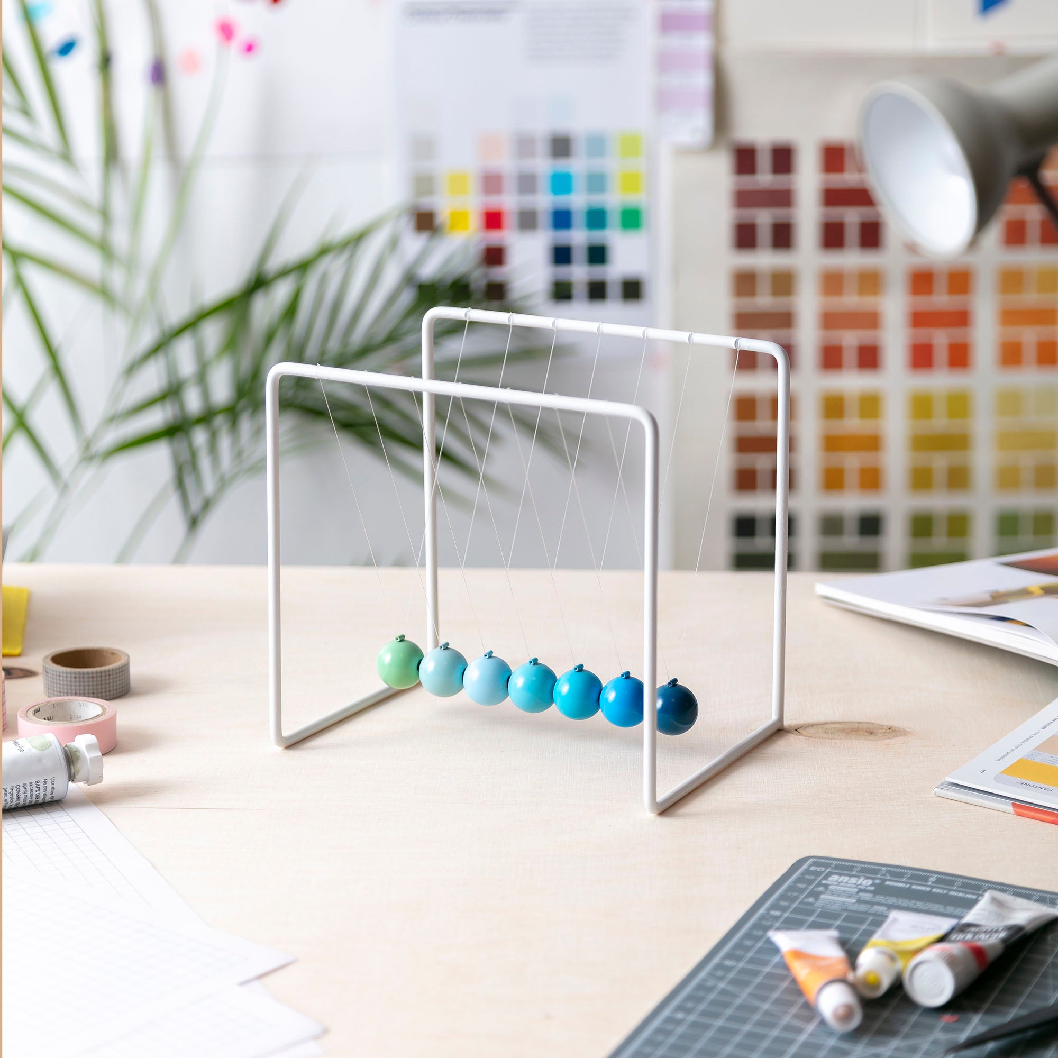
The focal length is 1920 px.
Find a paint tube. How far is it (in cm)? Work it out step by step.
Pixel: (895, 949)
Edge pixels: (856, 986), (940, 915)
Size in the image = √((940 − 856)² + (986 − 915)²) = 110 px
Physical size ≈ 4.3 cm
Depth = focal length × physical size ÷ size in the image = 1920 × 4.3 ÷ 110 = 75.1 cm
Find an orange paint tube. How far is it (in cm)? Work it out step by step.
Pixel: (822, 974)
Edge pixels: (794, 930), (855, 1027)
Size in the image = √((855 − 794)² + (1027 − 930)²) = 115 px
Physical size ≈ 4.4 cm
Depth = focal length × physical size ÷ size in the image = 1920 × 4.4 ÷ 115 = 73.5 cm
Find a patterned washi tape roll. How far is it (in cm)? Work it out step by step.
Pixel: (71, 720)
Edge pixels: (18, 716), (116, 723)
Size in the image = √((116 − 18)² + (723 − 716)²) = 98 px
Physical size ≈ 5.0 cm
Depth = focal length × physical size ÷ size in the image = 1920 × 5.0 ÷ 98 = 98.0 cm
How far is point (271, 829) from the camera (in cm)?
87.2
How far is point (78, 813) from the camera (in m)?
0.89
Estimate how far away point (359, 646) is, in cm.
110.9
